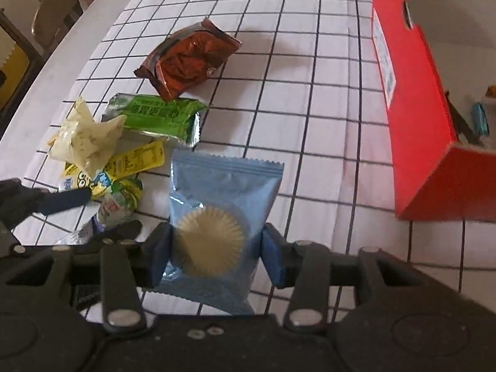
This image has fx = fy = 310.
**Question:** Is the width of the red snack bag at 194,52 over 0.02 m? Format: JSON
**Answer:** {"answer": true}

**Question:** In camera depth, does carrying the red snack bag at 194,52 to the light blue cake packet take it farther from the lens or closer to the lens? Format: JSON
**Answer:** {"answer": "closer"}

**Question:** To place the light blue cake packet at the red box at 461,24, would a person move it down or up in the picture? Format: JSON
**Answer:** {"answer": "up"}

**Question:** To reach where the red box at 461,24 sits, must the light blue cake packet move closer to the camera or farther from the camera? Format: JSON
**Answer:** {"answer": "farther"}

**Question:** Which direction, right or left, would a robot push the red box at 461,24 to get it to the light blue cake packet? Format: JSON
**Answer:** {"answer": "left"}

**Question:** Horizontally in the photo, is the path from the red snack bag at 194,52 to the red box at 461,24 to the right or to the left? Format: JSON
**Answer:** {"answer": "right"}

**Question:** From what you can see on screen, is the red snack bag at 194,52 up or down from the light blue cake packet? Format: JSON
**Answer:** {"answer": "up"}

